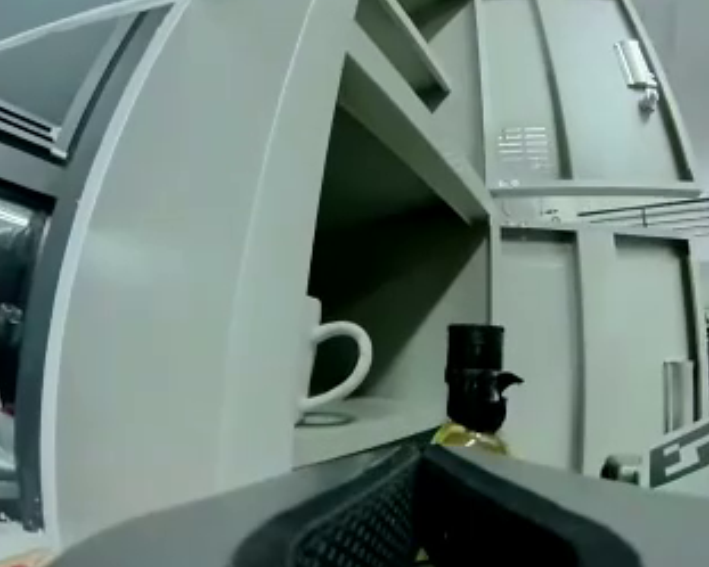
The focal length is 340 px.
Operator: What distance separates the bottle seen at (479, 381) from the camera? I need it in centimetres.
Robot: 17.6 centimetres
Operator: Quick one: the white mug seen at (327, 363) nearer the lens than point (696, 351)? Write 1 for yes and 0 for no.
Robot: 0
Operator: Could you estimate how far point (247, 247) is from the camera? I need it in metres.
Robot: 0.121 metres
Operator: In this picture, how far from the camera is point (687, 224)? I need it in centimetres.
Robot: 465.6 centimetres
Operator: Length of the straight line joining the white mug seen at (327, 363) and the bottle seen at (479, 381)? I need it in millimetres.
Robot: 320 millimetres
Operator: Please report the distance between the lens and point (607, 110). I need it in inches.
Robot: 13.2 inches
